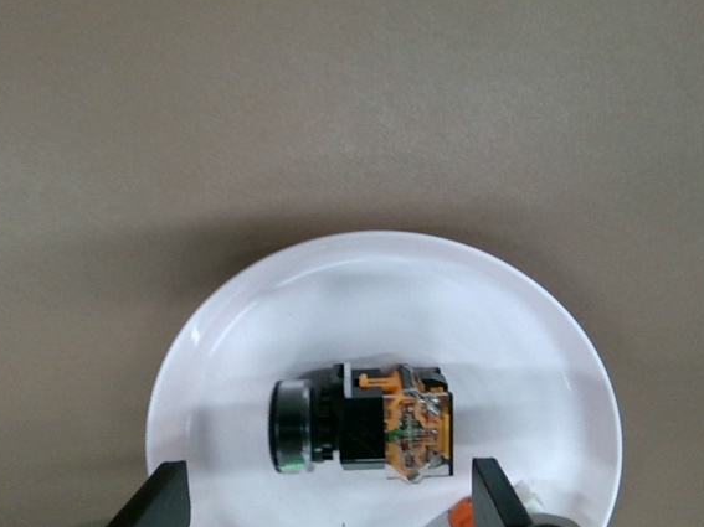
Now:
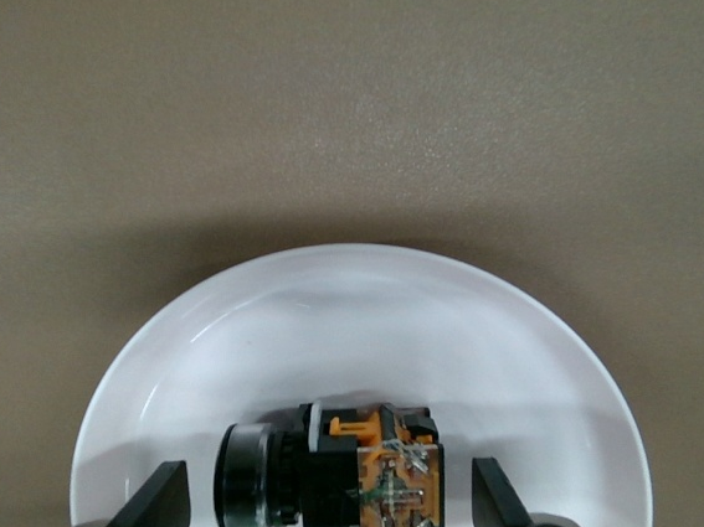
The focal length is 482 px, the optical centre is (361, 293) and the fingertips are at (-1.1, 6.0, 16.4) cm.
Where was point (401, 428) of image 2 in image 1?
[417, 382]
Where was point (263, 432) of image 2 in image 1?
[305, 386]
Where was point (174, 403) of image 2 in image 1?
[230, 366]
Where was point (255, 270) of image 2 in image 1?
[294, 255]
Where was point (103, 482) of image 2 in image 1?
[173, 435]
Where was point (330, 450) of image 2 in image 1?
[361, 397]
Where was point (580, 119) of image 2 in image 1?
[564, 128]
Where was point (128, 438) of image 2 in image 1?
[193, 396]
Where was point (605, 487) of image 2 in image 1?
[585, 437]
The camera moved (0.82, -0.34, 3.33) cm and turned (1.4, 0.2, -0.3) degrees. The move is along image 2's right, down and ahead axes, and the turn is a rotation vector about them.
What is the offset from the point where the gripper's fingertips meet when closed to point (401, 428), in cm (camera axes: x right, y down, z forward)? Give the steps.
Match in image 1: (417, 382)
Lens distortion: small
Without the rotation = (417, 382) rotated by (-1.4, -0.2, 0.3) degrees = (415, 394)
Parallax in y = 394 − 428 = -34 px
Pixels from centre = 394 − 293 = 101 px
Depth = (focal length × move down − pixels from centre × move ahead) ÷ parallax = (482 × (-0.34) − 101 × 3.33) ÷ (-34) = (-163.88 − 336.33) ÷ (-34) = -500.21 ÷ (-34) = 14.7 cm
Right of the camera = (x − centre x) × depth ÷ focal length = (401 − 361) × 14.7 ÷ 482 = 1.2 cm
Down from the camera = (y − centre y) × depth ÷ focal length = (428 − 293) × 14.7 ÷ 482 = 4.1 cm
Offset = (right, down, depth) − fingertips = (1.2, 4.1, 14.7) − (-1.1, 6.0, 16.4) = (2.3, -1.9, -1.7) cm
If I closed now, would that point be between the fingertips? no
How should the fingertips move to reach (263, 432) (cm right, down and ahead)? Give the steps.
Match in image 1: (305, 386)
Lens distortion: small
Without the rotation = (305, 386) rotated by (-1.4, -0.2, 0.3) degrees = (302, 398)
Parallax in x = 302 − 263 = 39 px
Pixels from centre = 302 − 361 = -59 px
Depth = (focal length × move right − pixels from centre × move ahead) ÷ parallax = (482 × 0.82 − (-59) × 3.33) ÷ 39 = (395.24 − (-196.47)) ÷ 39 = 591.71 ÷ 39 = 15.2 cm
Right of the camera = (x − centre x) × depth ÷ focal length = (263 − 361) × 15.2 ÷ 482 = -3.1 cm
Down from the camera = (y − centre y) × depth ÷ focal length = (432 − 293) × 15.2 ÷ 482 = 4.4 cm
Offset = (right, down, depth) − fingertips = (-3.1, 4.4, 15.2) − (-1.1, 6.0, 16.4) = (-2.0, -1.6, -1.2) cm
If I closed now, would that point be between the fingertips? maybe
